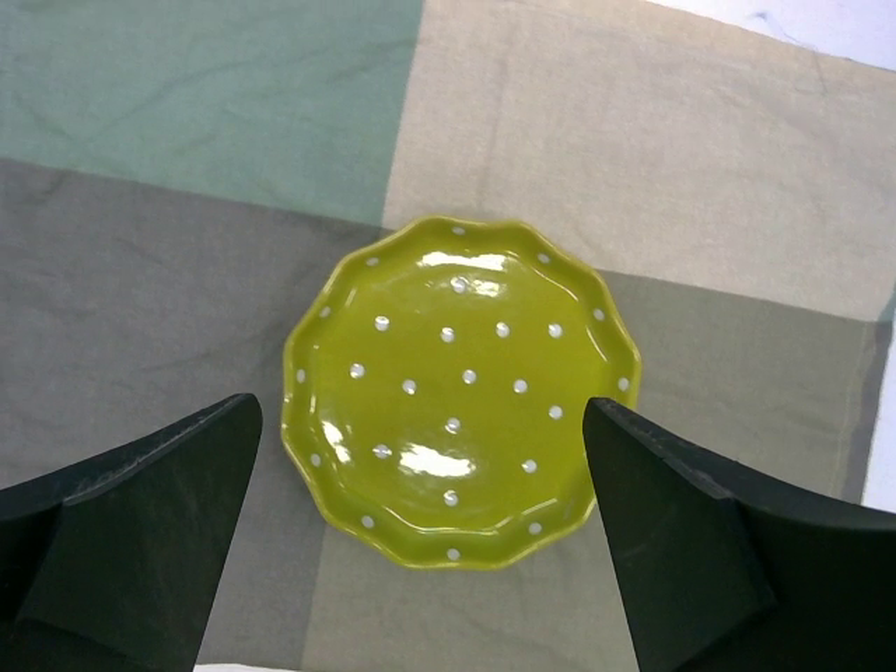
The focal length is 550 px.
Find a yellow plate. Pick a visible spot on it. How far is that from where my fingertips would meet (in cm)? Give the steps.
Where the fingertips would meet: at (422, 407), depth ≈ 14.9 cm
Yellow plate: at (462, 448), depth ≈ 30.7 cm
Forward = object depth - fingertip depth = 30.7 - 14.9 = 15.8 cm
Right of the fingertips ≈ 1.7 cm
Down from the fingertips ≈ 4.1 cm
Distance = sqrt(forward^2 + right^2 + down^2) = sqrt(15.8^2 + 1.7^2 + 4.1^2) = 16.4 cm
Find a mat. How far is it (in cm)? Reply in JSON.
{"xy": [672, 168], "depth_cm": 31.5}
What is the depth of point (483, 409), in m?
0.307
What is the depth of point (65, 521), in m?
0.073
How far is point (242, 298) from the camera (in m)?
0.292
